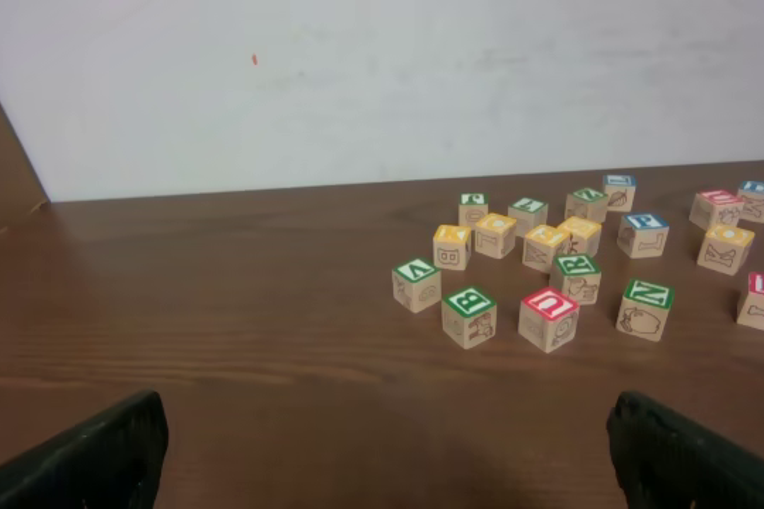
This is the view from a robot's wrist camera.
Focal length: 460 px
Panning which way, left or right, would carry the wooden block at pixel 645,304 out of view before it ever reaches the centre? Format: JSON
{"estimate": "left"}
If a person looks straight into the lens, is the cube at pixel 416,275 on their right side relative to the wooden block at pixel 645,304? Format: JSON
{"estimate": "yes"}
